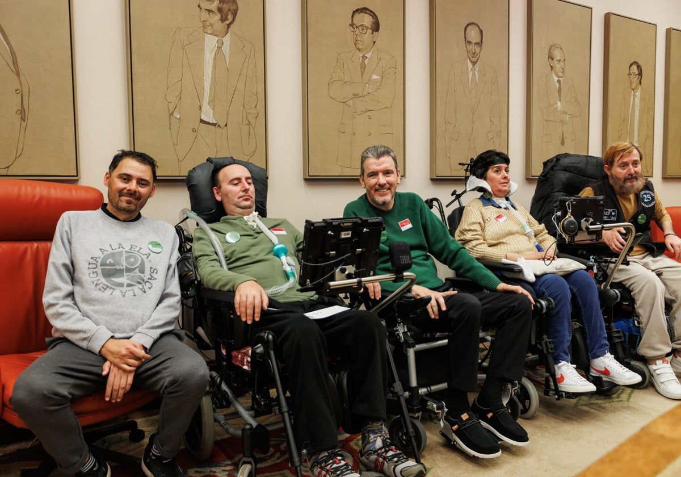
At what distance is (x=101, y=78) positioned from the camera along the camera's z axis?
8.34 feet

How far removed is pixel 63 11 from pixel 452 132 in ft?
7.99

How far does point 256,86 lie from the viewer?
288 cm

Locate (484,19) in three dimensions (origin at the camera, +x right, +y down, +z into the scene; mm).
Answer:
(1047, -1592, 3715)

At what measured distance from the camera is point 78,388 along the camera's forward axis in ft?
5.39

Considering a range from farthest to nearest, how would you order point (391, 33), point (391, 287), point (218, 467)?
1. point (391, 33)
2. point (391, 287)
3. point (218, 467)

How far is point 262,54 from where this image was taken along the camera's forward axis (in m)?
2.88

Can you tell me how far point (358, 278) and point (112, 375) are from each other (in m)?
0.88

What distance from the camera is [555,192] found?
334cm

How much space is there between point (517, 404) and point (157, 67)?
2427 millimetres

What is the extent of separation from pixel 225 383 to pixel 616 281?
2327mm

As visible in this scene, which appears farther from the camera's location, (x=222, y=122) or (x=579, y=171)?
(x=579, y=171)

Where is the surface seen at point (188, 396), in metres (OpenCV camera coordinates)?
(-0.51, 0.53, 1.72)

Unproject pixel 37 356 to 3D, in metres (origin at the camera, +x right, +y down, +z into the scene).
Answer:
(-1.19, 0.46, 2.00)

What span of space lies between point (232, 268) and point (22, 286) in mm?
835

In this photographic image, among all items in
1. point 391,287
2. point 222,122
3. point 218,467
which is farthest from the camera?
point 222,122

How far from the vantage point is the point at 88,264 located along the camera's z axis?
74.1 inches

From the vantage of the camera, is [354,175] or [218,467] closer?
[218,467]

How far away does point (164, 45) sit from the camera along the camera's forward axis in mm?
2625

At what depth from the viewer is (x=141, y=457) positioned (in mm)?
2025

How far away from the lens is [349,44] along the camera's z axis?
124 inches

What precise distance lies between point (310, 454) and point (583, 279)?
1.72 metres
